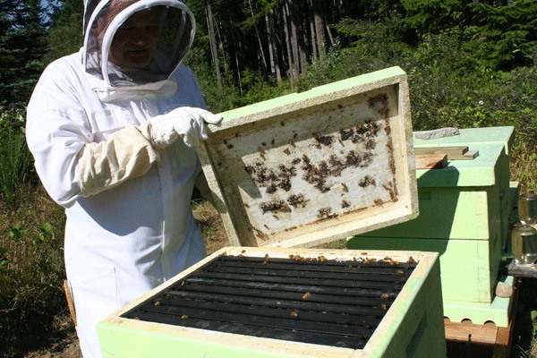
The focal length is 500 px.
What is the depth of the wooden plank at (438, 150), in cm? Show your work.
Edges: (415, 152), (468, 150)
Real size ≈ 25.6 cm
Size in the image = √((468 − 415)² + (152 − 150)²) = 53 px
Depth = focal length × real size / size in the image = 500 × 25.6 / 53 = 241.5 cm
